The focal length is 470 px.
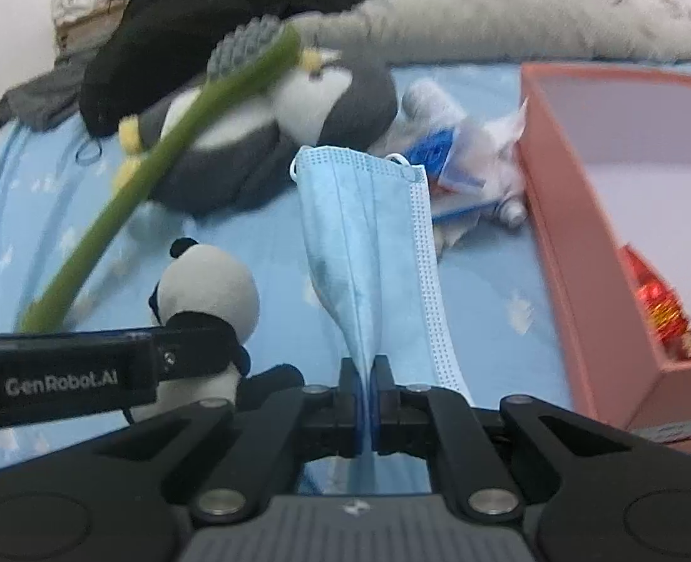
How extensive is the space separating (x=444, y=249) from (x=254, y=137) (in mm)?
219

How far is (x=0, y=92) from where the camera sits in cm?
126.6

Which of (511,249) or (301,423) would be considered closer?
(301,423)

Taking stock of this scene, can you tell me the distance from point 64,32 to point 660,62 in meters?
2.072

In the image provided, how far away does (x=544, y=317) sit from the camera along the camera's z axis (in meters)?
0.337

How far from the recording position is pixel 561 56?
1.969 feet

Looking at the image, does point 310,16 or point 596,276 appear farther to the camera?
point 310,16

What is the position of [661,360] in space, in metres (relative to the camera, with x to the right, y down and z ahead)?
(0.135, 0.036, 0.164)

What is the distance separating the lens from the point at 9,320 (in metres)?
0.408

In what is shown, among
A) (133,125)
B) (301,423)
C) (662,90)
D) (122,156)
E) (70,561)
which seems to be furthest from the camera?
(122,156)

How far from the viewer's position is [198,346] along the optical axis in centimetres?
17.3

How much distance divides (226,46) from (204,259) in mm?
329

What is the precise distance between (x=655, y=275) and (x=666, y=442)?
151mm

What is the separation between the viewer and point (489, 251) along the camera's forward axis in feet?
1.277

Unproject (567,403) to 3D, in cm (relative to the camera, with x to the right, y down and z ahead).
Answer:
(15.1, 8.6, 28.5)

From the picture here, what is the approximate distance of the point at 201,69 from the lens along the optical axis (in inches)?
25.44

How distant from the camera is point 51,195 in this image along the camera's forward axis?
1.856ft

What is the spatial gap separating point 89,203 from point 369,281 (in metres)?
0.525

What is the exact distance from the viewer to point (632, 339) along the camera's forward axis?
0.193 m

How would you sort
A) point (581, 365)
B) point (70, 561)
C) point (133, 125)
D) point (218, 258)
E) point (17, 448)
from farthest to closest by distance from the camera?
point (133, 125), point (17, 448), point (581, 365), point (218, 258), point (70, 561)

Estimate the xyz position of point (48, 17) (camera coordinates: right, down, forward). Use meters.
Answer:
(-1.264, -1.082, 1.419)

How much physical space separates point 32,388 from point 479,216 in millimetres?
372
